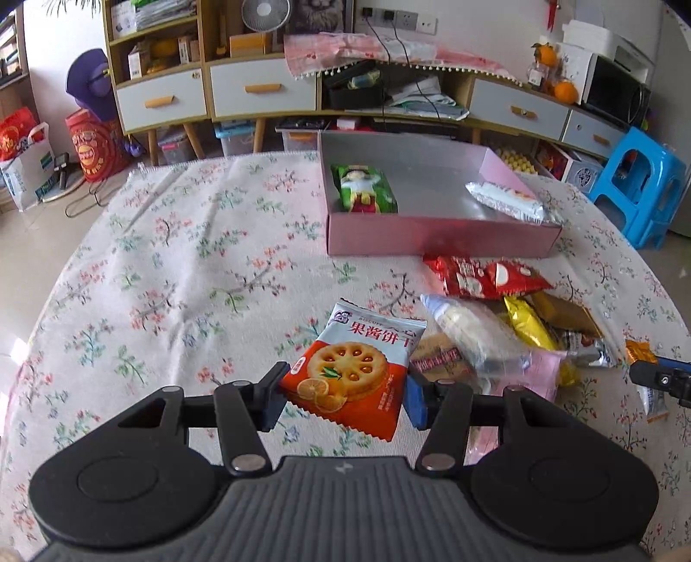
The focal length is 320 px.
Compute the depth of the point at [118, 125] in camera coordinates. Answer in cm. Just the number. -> 95.3
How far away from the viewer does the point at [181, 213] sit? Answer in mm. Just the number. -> 324
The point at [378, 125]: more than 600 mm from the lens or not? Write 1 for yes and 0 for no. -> 1
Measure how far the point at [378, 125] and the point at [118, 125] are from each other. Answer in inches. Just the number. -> 41.8
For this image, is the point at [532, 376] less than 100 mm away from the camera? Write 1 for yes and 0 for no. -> 0
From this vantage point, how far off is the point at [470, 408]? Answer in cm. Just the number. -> 8.3
